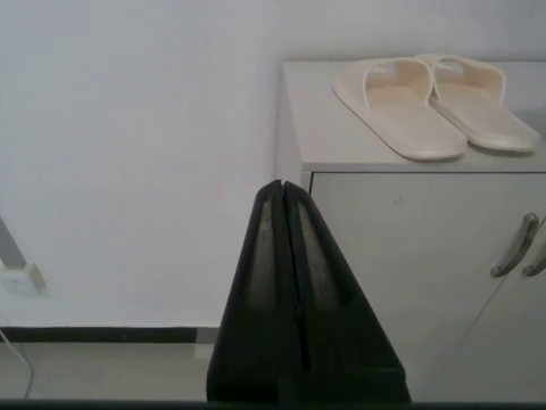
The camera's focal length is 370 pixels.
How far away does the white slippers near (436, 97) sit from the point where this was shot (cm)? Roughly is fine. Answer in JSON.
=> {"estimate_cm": 32}
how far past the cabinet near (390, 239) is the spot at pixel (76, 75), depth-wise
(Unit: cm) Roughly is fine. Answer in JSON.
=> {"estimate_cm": 11}
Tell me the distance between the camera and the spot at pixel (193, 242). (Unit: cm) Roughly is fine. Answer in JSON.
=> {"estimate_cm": 59}
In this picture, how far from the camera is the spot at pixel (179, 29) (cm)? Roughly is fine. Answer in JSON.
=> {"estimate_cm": 40}
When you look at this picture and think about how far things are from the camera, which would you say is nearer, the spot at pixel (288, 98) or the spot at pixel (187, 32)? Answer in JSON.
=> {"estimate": "spot at pixel (288, 98)"}
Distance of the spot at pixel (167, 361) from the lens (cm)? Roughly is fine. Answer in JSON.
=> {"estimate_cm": 73}
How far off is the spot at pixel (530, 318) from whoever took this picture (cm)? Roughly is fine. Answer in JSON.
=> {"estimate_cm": 40}
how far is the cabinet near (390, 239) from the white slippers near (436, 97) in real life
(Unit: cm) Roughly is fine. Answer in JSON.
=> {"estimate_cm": 13}
